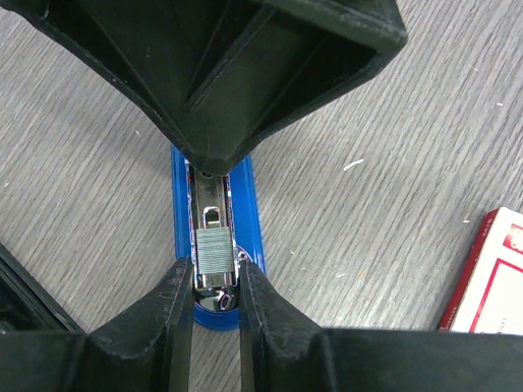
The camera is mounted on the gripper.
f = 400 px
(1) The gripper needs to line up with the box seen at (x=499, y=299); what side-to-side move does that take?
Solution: Maybe 10.4 cm to the right.
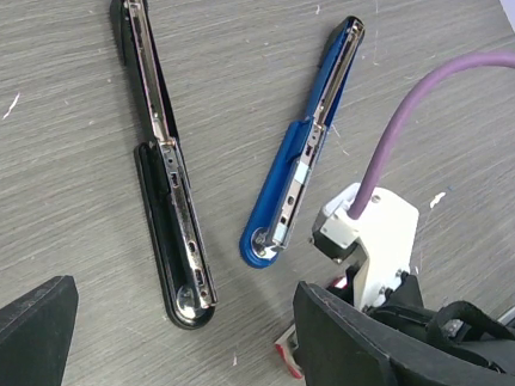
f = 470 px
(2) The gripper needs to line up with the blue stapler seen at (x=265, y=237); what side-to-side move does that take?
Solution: Maybe 6.7 cm to the right.
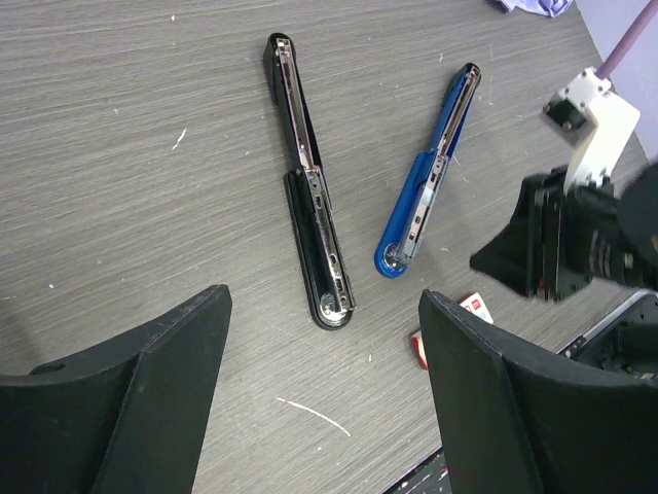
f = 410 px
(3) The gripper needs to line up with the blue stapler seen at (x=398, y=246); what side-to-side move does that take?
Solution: Maybe 7.1 cm to the right.
